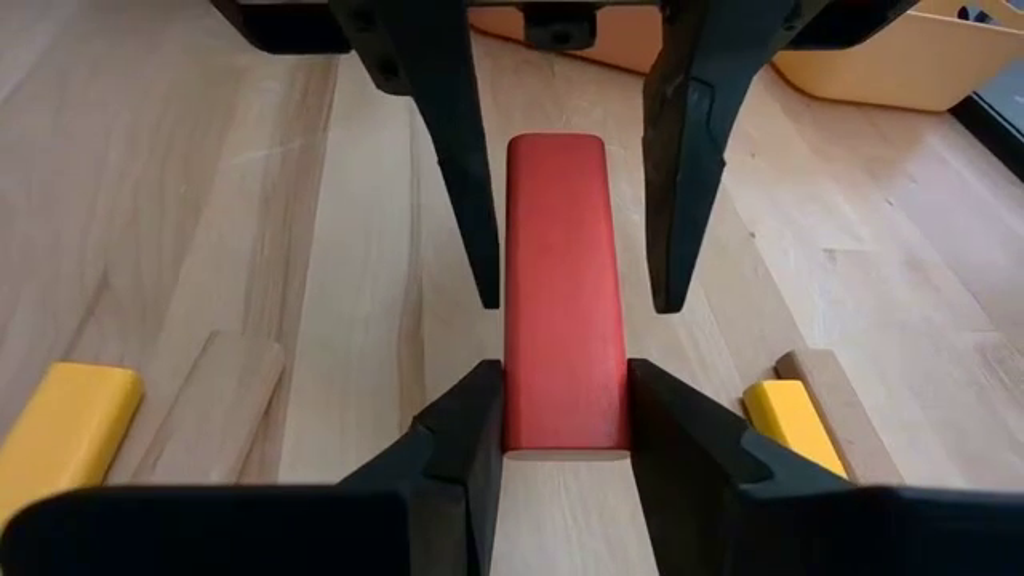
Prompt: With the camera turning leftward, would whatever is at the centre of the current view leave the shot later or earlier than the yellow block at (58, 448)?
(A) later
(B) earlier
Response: (B) earlier

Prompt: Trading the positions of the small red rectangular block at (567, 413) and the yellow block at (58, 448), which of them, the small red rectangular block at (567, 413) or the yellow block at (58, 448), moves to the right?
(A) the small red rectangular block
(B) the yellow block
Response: (B) the yellow block

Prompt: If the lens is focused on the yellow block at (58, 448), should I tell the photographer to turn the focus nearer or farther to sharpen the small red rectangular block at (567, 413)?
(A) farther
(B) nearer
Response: (B) nearer

